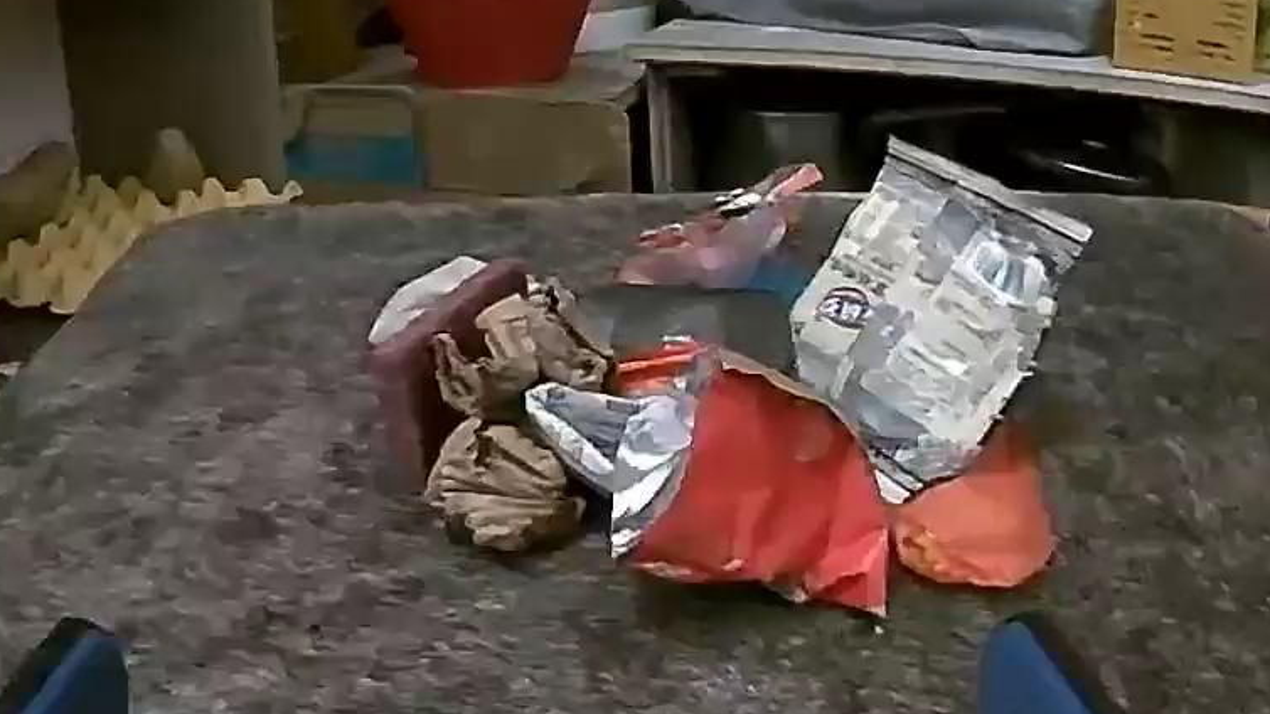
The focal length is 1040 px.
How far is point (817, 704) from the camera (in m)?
0.254
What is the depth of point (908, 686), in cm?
25.6
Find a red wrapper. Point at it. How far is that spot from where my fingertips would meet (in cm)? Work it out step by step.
Where the fingertips would meet: pixel (543, 609), depth: about 13.1 cm
Red wrapper: pixel (775, 499), depth: about 27.7 cm
Forward = object depth - fingertip depth = 27.7 - 13.1 = 14.6 cm
Right of the fingertips: about 6.3 cm
Down from the fingertips: about 0.9 cm
Total distance = sqrt(forward^2 + right^2 + down^2) = sqrt(14.6^2 + 6.3^2 + 0.9^2) = 15.9 cm
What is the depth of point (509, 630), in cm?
29.2
